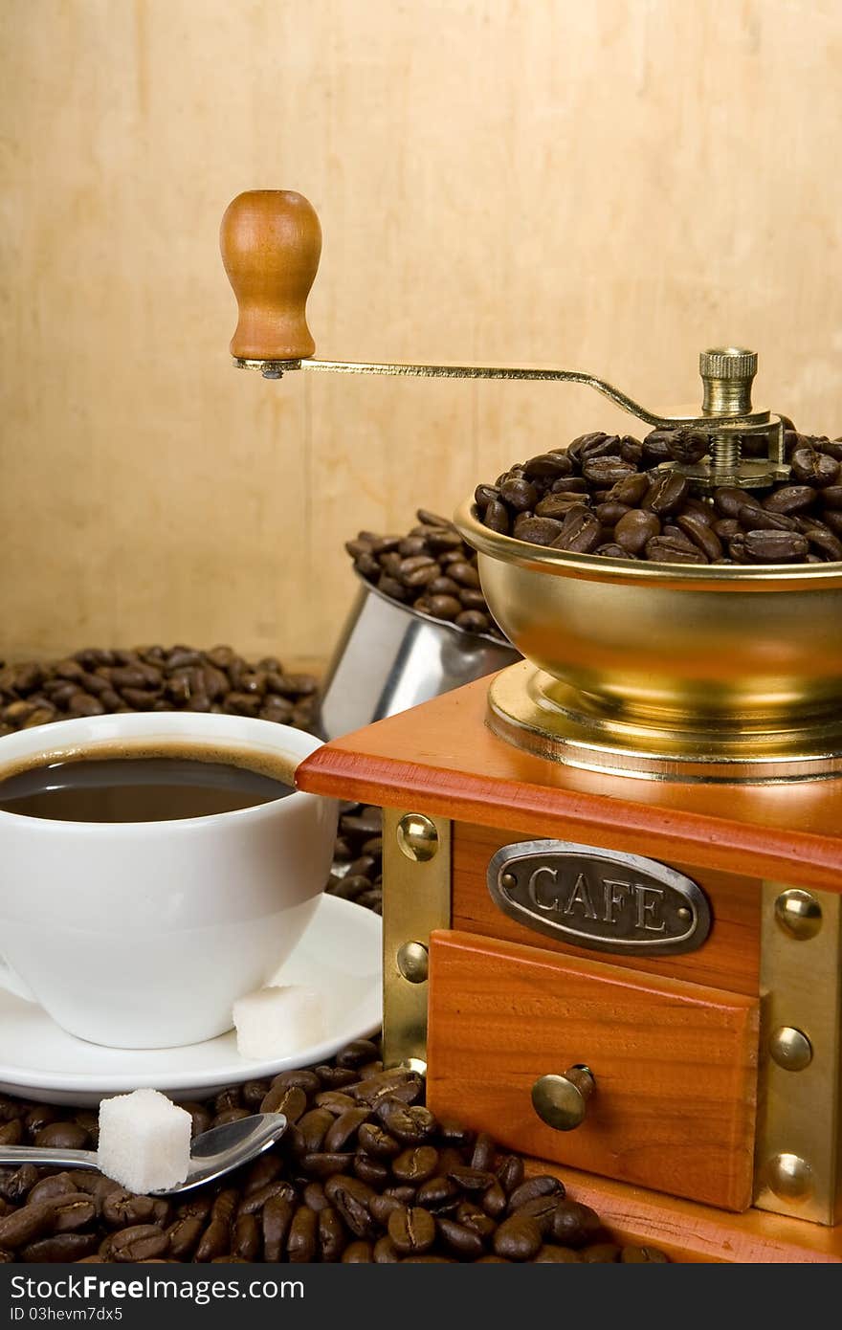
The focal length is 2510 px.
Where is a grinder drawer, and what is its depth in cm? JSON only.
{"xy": [624, 1051], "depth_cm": 51.0}
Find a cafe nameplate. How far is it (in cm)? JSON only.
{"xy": [600, 897], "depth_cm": 50.7}
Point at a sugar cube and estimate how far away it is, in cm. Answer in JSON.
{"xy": [144, 1141], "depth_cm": 50.5}
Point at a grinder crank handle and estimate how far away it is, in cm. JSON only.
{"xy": [287, 341], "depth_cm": 54.5}
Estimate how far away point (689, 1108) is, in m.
0.50
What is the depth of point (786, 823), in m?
0.48
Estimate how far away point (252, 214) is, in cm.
54.4
